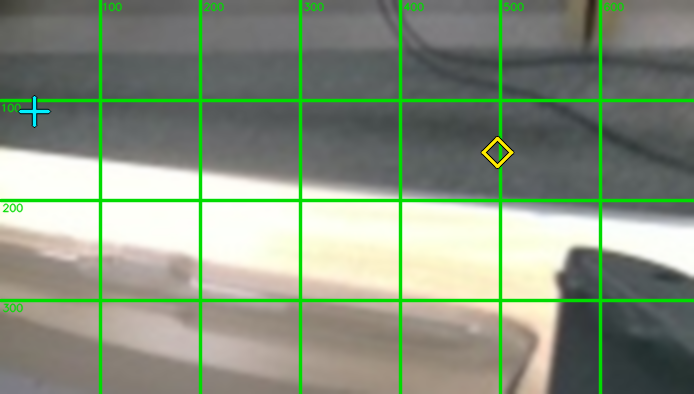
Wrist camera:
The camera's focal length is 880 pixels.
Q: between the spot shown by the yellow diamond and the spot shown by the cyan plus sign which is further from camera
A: The spot shown by the cyan plus sign.
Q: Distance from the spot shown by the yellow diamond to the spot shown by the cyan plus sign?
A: 0.76 m.
